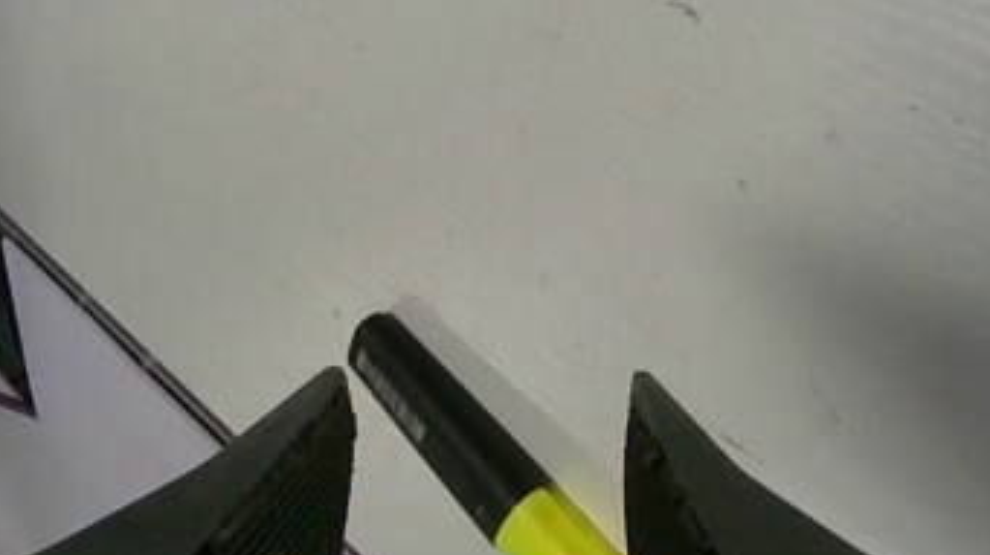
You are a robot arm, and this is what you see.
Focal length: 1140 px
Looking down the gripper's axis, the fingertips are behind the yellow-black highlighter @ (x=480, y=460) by 3 inches.
